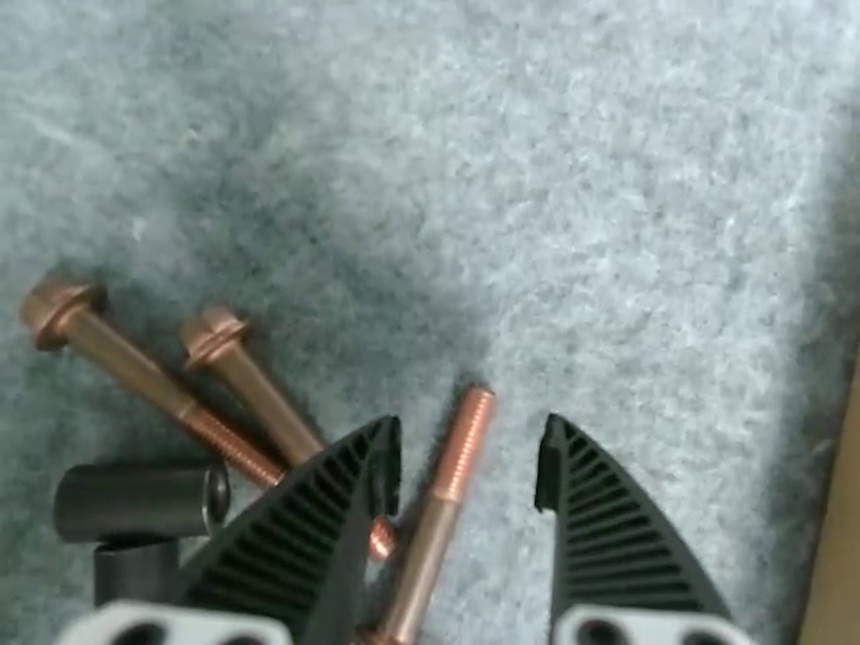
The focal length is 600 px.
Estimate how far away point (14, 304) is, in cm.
15.3
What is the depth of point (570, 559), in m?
0.09
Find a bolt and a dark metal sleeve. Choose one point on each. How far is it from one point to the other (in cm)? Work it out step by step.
Bolt: at (61, 308), depth ~ 14.1 cm
Dark metal sleeve: at (114, 500), depth ~ 13.5 cm
Difference across the image ~ 4.6 cm
Depth difference = 14.1 - 13.5 = 0.6 cm
Total distance = sqrt(difference across the image**2 + depth difference**2) = sqrt(4.6**2 + 0.6**2) = 4.6 cm
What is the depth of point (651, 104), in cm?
17.7
